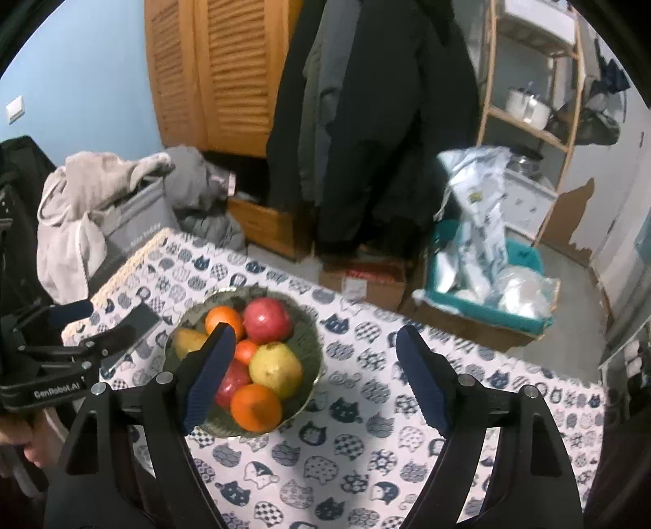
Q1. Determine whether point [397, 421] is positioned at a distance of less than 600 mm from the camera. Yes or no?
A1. yes

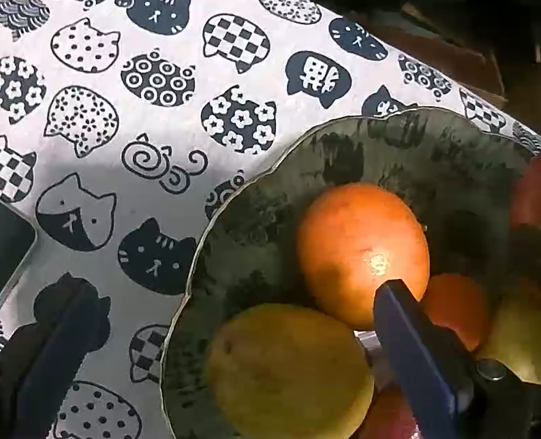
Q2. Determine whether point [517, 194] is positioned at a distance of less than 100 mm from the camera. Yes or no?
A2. no

